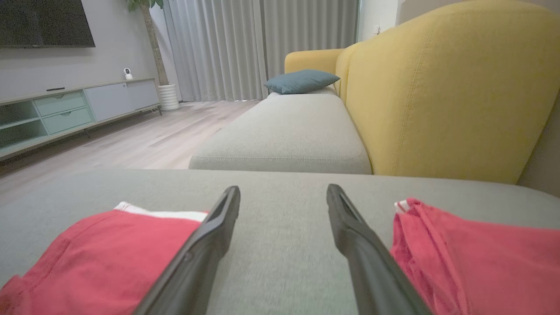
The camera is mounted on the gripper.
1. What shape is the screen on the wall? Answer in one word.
Rectangular
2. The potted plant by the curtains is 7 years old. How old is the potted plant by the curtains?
The potted plant is 7 years old.
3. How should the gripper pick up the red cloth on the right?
Pinch a fold gently and lift
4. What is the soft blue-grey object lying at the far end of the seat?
A cushion
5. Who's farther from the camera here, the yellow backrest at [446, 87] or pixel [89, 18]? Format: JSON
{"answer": "pixel [89, 18]"}
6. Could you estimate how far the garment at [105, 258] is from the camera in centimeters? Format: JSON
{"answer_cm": 19.1}
